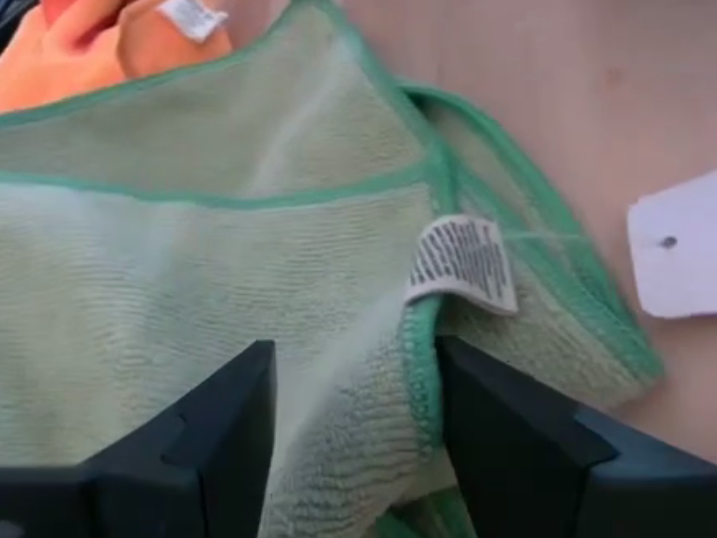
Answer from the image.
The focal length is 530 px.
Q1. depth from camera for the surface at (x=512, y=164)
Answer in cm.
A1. 15.4 centimeters

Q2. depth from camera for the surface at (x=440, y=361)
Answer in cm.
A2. 10.4 centimeters

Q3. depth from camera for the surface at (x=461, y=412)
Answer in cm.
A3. 9.3 centimeters

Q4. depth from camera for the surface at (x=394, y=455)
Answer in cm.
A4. 10.8 centimeters

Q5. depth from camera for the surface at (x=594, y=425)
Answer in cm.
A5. 7.1 centimeters

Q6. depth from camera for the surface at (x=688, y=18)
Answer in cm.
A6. 14.8 centimeters

